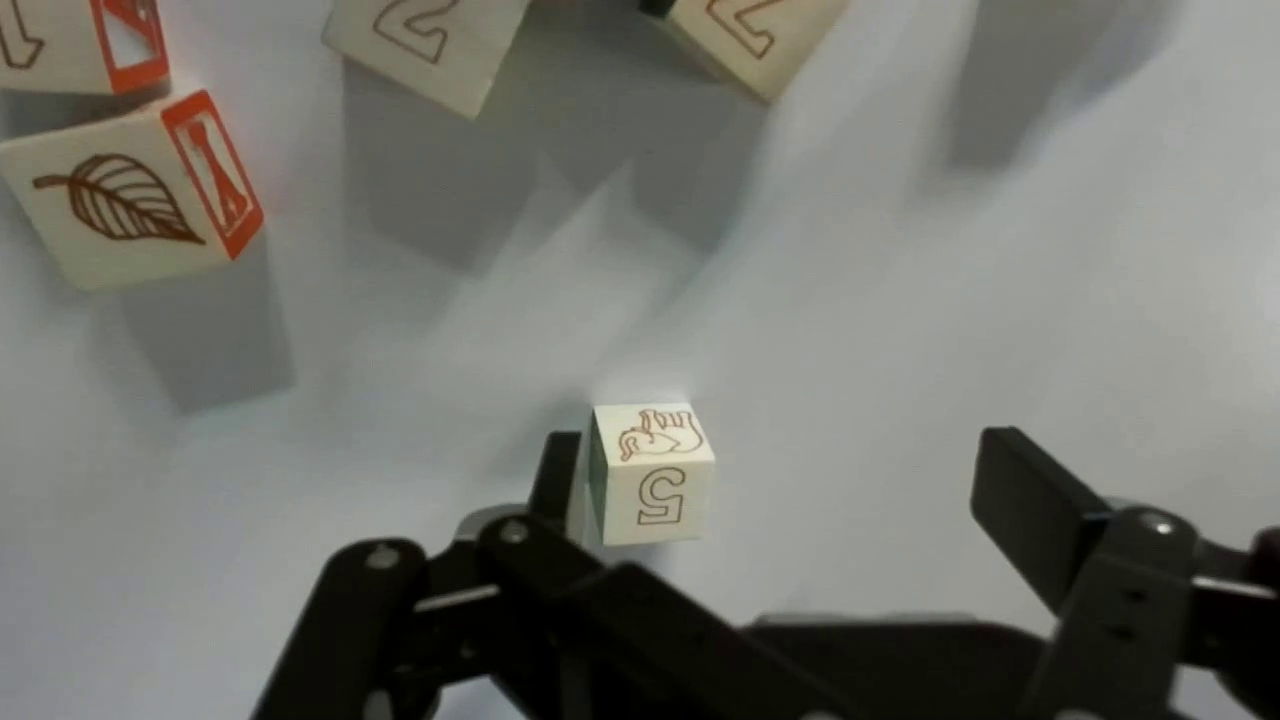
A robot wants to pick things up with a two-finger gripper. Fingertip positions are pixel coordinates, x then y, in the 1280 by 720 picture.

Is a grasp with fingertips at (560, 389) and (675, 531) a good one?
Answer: Yes

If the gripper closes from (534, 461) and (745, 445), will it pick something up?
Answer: Yes

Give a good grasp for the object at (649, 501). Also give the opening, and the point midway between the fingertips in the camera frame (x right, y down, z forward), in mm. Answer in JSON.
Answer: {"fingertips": [[555, 458], [725, 449]], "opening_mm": 53, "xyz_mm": [-1, 27, 223]}

